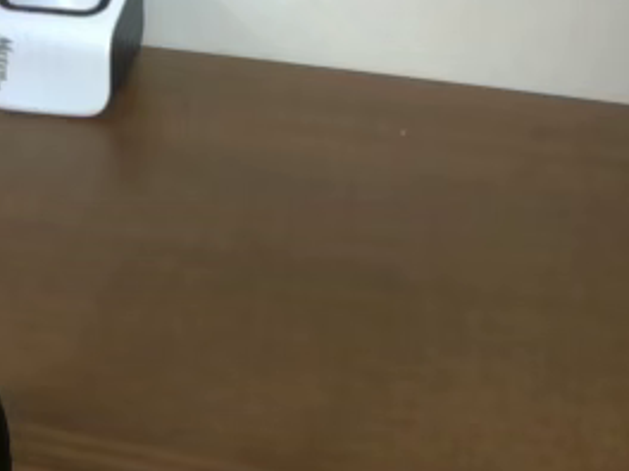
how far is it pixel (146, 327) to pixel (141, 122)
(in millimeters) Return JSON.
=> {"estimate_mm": 205}
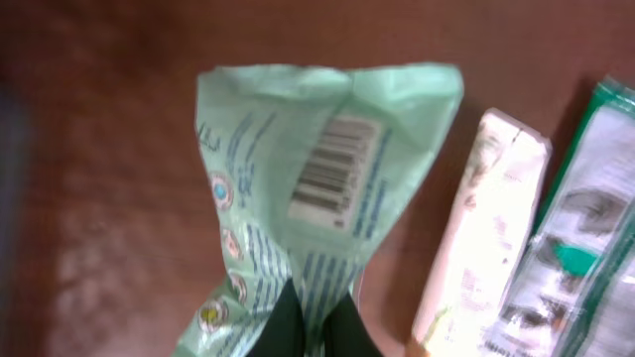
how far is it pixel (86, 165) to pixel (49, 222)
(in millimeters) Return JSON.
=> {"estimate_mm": 62}
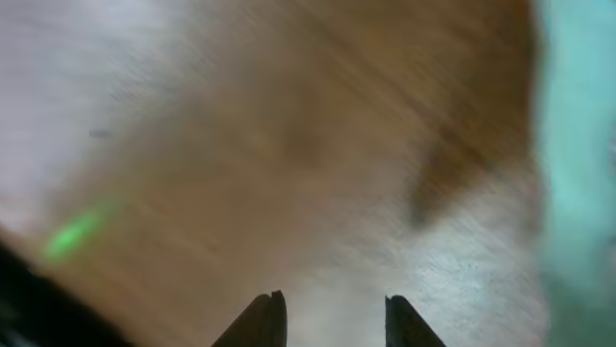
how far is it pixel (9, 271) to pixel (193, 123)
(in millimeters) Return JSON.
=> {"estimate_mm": 213}
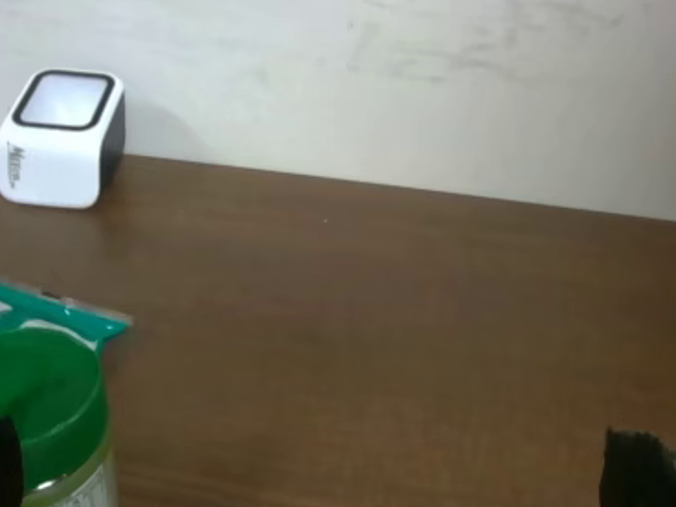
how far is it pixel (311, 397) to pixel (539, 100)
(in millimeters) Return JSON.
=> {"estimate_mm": 392}
